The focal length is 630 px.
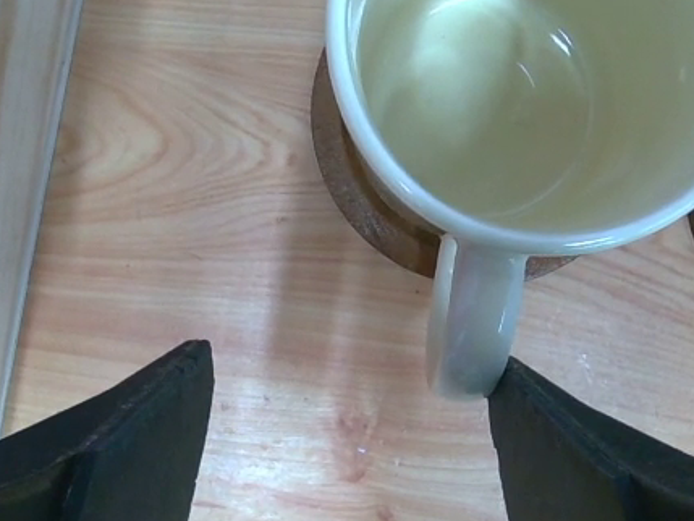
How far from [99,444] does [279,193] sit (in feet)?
0.457

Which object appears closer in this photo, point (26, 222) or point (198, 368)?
point (198, 368)

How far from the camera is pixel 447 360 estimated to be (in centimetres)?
13.3

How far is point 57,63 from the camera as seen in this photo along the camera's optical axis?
0.685 feet

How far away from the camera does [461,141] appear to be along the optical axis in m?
0.187

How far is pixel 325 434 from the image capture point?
22.1 cm

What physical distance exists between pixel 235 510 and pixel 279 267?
89mm

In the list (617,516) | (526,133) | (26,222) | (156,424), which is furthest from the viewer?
(26,222)

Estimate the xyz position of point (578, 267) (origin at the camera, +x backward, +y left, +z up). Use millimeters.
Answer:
(-213, -78, -3)

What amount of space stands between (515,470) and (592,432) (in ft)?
0.104

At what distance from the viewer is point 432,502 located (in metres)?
0.220

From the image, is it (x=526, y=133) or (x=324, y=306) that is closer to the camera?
(x=526, y=133)

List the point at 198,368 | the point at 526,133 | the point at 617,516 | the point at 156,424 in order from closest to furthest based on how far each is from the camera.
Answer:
the point at 617,516 < the point at 156,424 < the point at 198,368 < the point at 526,133

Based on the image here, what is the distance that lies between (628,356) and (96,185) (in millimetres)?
193

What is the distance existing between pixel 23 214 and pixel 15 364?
0.057m

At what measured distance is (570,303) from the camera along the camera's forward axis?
0.700 ft

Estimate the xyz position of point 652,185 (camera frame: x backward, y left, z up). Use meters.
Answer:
(-0.121, -0.059, 0.014)

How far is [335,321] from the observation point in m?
0.218

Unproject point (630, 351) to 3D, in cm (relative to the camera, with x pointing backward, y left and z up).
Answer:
(-21.3, -9.7, -3.1)

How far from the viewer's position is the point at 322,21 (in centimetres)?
21.2

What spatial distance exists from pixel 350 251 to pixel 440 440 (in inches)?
2.89

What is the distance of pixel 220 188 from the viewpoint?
0.714ft

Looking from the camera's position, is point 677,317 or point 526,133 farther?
point 677,317
